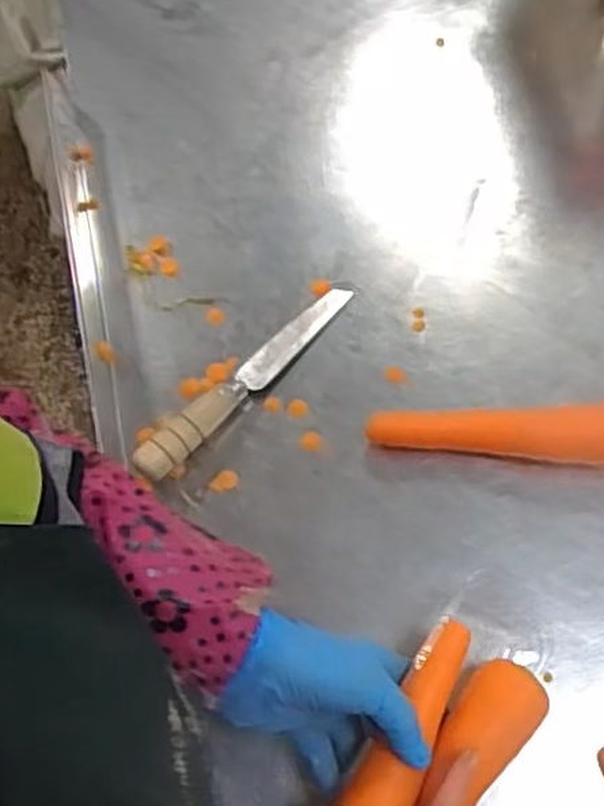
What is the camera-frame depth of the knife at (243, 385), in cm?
61.4
